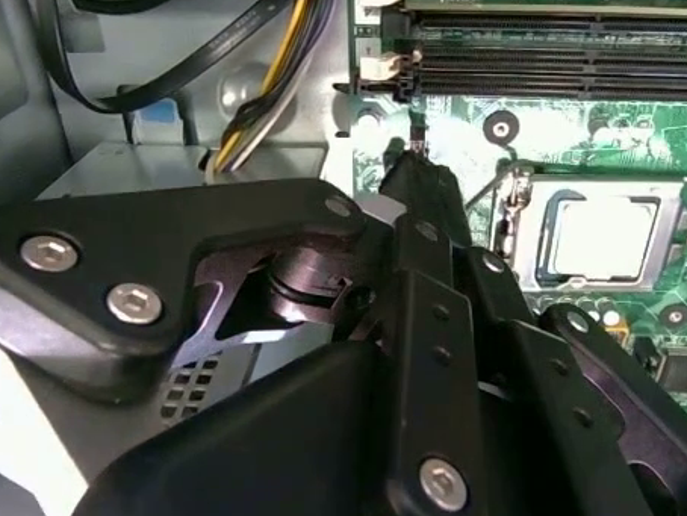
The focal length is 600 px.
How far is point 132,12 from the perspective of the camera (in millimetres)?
197

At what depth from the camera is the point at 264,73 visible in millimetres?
202

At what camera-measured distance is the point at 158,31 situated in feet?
0.660

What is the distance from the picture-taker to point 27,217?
3.07 inches

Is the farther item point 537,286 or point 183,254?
point 537,286

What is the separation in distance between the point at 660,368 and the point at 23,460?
0.782 ft

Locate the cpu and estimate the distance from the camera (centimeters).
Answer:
[604, 239], 20.6 centimeters

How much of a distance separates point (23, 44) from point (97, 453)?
0.184 meters

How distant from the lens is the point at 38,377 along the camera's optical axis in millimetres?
71

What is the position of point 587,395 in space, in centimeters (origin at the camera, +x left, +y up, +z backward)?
(-3.7, -2.1, -8.9)

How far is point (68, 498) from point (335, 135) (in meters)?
0.164

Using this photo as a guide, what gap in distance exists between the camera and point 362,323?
0.351 feet

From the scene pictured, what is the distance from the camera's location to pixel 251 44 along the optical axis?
199mm

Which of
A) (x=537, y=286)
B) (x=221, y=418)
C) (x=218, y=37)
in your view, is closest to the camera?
(x=221, y=418)

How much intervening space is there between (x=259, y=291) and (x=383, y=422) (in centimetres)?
5.0

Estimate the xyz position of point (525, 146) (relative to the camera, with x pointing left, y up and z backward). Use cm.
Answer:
(-6.1, 3.8, -19.7)

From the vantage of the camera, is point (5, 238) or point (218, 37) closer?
point (5, 238)

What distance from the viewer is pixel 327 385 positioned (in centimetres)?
8.0
